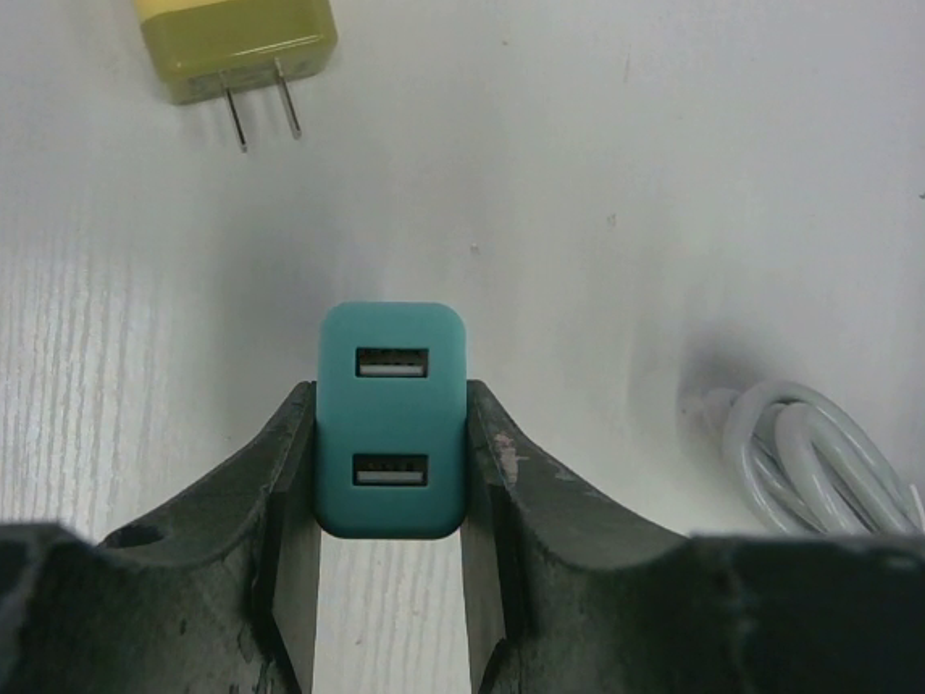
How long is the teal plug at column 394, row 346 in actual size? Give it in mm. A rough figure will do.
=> about 38 mm
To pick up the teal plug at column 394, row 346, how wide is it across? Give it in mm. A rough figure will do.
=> about 24 mm
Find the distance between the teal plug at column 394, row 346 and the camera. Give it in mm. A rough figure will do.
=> about 116 mm
